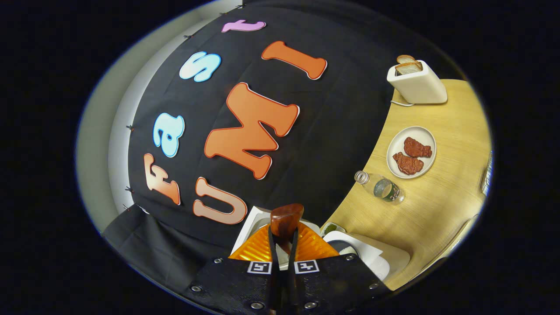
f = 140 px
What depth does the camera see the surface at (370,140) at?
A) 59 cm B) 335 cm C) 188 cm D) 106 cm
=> A
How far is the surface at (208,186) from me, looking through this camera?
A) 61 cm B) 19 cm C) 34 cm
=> A
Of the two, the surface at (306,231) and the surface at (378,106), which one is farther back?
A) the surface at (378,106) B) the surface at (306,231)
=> A
